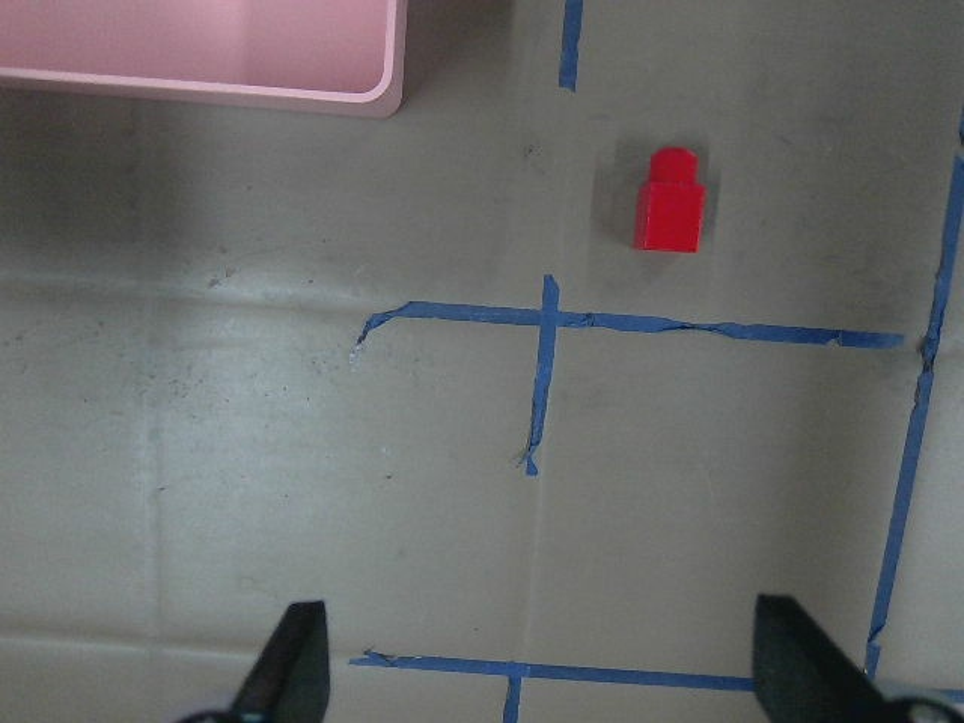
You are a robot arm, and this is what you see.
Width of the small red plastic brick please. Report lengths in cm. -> 3.5
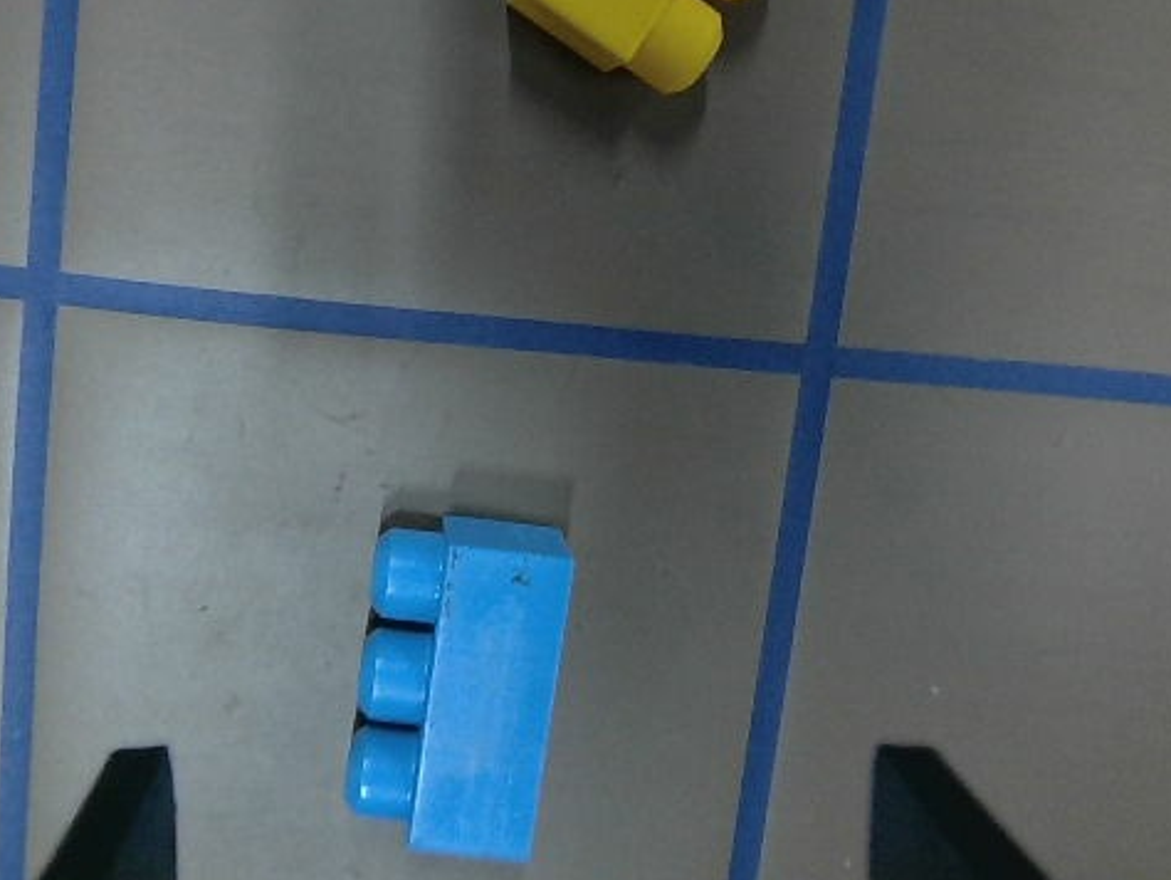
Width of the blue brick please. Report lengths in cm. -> 5.7
